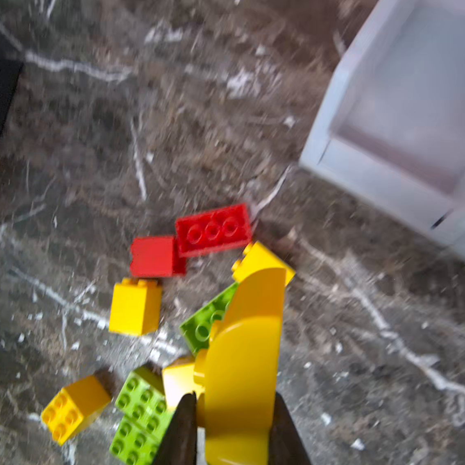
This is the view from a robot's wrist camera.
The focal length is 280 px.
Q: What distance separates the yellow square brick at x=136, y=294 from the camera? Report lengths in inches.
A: 9.4 inches
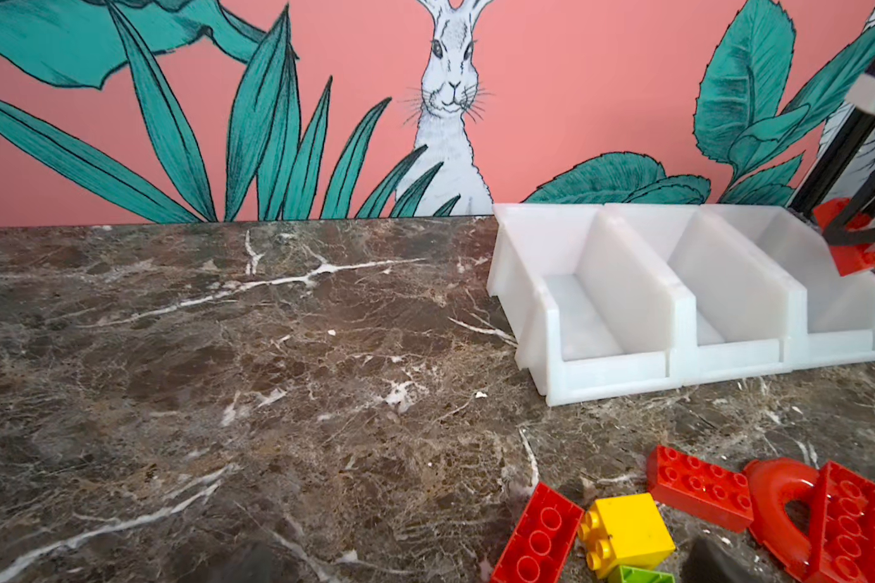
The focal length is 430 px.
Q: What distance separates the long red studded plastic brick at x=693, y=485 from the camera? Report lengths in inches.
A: 11.6 inches
